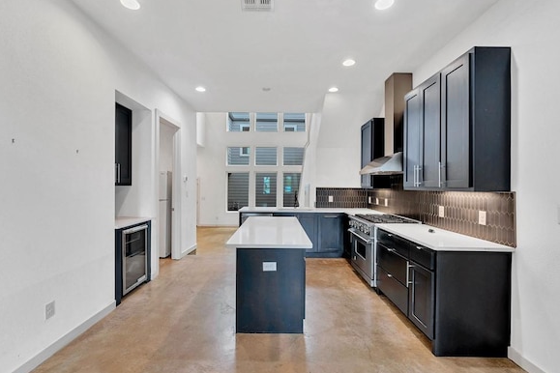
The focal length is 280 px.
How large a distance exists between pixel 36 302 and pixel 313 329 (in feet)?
7.48

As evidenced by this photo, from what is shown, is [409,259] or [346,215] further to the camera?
[346,215]

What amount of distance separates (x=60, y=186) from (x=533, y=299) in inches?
147

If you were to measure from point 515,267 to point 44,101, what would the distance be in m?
3.86

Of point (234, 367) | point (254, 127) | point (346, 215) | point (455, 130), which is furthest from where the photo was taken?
point (254, 127)

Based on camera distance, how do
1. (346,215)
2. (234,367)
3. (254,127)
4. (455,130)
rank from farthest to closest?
(254,127), (346,215), (455,130), (234,367)

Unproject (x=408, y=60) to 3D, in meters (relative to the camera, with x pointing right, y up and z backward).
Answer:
(1.60, 1.57, -3.55)

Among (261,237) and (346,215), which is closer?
(261,237)

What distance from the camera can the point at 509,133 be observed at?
2.28 metres

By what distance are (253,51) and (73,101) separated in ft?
6.23

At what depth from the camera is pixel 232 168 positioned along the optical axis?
9.44 m

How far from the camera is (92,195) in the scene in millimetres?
2703

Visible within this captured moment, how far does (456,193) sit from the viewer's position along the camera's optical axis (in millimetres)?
3037

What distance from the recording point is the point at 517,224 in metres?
2.22

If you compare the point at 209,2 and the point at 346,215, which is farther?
the point at 346,215

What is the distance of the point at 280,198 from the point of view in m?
9.44

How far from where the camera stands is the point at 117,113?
3592mm

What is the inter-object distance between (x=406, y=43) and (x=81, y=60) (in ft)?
10.7

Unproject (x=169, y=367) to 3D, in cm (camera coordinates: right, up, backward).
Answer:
(-83, -136, -212)

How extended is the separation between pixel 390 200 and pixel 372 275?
1694 mm

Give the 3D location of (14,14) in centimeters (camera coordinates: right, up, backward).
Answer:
(-182, 118, -190)

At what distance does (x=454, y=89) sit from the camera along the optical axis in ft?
8.20

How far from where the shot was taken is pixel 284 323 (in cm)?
260
